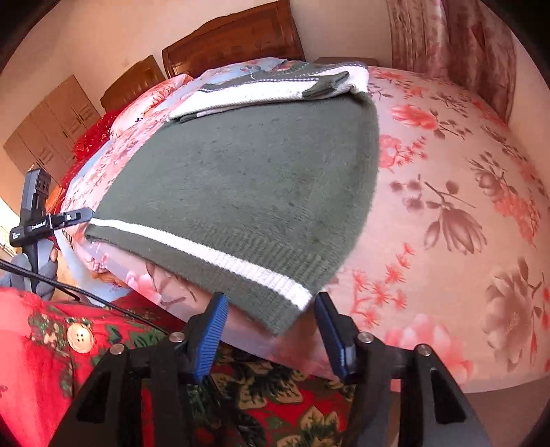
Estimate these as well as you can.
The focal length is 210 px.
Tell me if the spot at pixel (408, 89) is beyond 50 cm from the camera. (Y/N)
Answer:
N
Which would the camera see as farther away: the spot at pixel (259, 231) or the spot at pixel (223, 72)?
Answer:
the spot at pixel (223, 72)
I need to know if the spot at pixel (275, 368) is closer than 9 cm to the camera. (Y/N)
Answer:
N
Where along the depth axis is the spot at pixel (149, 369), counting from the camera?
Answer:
6.0 cm
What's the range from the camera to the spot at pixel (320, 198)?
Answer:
15.6 cm
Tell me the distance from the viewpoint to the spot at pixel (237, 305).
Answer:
13.2 cm
